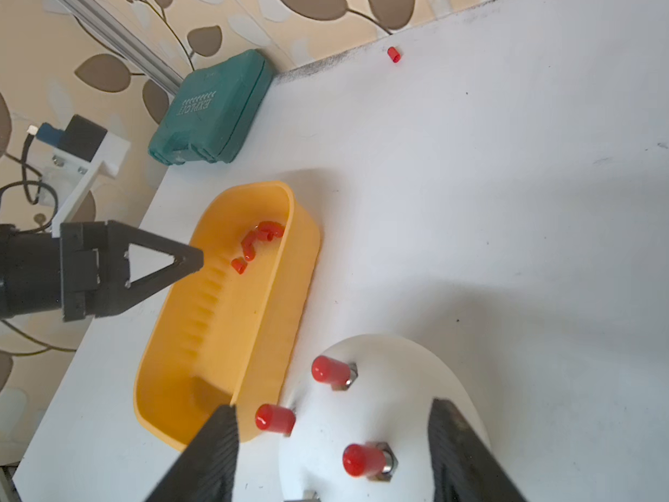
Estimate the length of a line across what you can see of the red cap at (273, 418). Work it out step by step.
Physical span ≈ 2.1 cm
Endpoints: (255, 415), (295, 422)
Span in the image = sqrt((295 - 255)^2 + (422 - 415)^2) = 41 px
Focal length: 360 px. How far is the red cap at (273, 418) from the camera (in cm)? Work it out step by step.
Distance from the camera = focal length * physical span / span in the image = 360 * 2.1 / 41 = 18.4 cm
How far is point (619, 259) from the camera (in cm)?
24.0
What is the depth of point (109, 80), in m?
0.730
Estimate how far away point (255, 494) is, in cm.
32.1
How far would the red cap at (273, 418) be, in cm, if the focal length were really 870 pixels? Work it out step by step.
Distance from the camera = focal length * physical span / span in the image = 870 * 2.1 / 41 = 44.6 cm
